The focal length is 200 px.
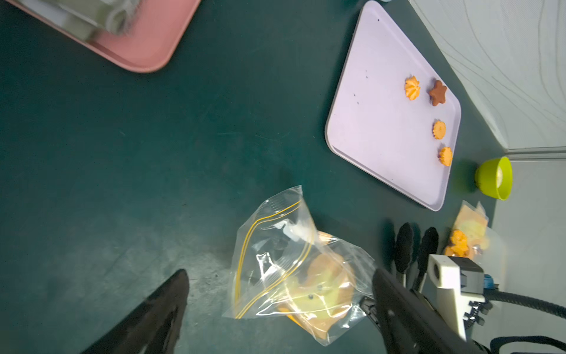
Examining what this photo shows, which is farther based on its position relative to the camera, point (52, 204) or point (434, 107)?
point (434, 107)

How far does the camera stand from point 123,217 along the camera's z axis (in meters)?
0.199

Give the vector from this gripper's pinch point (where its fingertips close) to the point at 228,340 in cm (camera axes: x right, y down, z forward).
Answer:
(-6.6, 15.1, 15.6)

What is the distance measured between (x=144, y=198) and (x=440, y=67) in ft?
2.102

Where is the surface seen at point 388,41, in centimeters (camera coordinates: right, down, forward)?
(20.7, -23.0, 37.7)

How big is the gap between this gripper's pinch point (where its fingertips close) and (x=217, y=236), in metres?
0.167

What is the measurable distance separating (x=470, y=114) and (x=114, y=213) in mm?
802

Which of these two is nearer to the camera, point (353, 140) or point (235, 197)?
point (235, 197)

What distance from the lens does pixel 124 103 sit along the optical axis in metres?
0.197

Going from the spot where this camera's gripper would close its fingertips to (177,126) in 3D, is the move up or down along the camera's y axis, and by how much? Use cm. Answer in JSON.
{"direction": "up", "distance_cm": 9.7}

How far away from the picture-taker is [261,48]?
0.263m

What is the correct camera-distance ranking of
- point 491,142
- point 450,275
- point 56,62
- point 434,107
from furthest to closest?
point 491,142 > point 434,107 > point 450,275 > point 56,62

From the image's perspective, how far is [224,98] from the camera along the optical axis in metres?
0.242

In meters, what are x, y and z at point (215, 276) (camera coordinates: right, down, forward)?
(-0.078, 0.121, 0.242)

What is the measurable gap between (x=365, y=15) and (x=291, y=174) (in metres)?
0.298

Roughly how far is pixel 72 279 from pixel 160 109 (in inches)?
6.72

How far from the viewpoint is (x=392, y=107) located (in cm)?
38.8

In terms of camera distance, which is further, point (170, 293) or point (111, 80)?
point (111, 80)

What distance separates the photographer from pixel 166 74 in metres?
0.214

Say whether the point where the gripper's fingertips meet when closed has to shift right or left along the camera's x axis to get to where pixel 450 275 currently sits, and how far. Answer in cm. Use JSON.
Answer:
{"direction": "right", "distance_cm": 20.8}

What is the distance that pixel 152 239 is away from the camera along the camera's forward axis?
211mm

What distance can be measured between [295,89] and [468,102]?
55.9 centimetres

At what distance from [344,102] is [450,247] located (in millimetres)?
456

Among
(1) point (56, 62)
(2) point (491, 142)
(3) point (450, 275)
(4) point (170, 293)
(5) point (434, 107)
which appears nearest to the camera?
(4) point (170, 293)

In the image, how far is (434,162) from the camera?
0.464 m

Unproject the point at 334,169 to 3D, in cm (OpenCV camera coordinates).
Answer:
(8.8, -0.2, 32.4)

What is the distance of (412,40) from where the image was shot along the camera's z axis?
419 millimetres
